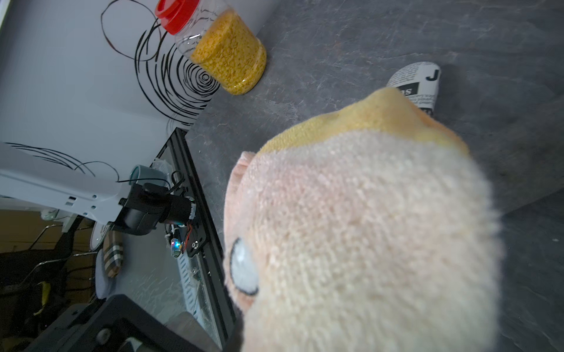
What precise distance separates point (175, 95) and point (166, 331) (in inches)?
24.62

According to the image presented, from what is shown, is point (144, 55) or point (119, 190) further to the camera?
point (144, 55)

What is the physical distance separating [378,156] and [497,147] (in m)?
0.259

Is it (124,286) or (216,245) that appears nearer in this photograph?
(216,245)

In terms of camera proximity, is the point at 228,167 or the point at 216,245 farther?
the point at 228,167

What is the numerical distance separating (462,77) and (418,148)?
0.949 ft

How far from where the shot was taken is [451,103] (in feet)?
0.794

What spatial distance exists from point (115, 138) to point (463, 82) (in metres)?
0.805

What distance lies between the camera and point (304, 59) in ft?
1.343

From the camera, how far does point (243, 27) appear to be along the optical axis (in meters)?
0.413

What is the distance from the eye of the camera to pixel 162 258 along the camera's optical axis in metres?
0.511

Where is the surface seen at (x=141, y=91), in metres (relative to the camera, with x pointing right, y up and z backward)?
(-0.381, 0.220, -0.556)

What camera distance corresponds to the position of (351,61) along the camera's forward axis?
0.343 meters

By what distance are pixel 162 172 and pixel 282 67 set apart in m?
0.459

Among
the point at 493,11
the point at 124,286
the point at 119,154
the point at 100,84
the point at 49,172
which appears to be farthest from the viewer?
the point at 119,154

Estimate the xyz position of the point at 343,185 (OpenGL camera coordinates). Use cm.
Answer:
(1.8, -0.3, -5.4)

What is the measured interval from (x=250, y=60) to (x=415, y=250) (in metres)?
0.478

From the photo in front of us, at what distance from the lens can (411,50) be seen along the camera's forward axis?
28.7 cm

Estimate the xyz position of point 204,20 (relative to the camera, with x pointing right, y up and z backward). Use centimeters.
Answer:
(-13.5, 27.0, -36.8)

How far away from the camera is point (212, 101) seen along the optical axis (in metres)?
0.584

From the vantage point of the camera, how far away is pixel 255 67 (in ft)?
1.487

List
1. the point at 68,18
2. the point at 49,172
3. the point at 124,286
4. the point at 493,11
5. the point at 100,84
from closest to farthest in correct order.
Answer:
the point at 493,11 → the point at 49,172 → the point at 68,18 → the point at 100,84 → the point at 124,286

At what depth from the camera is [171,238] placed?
0.504 m
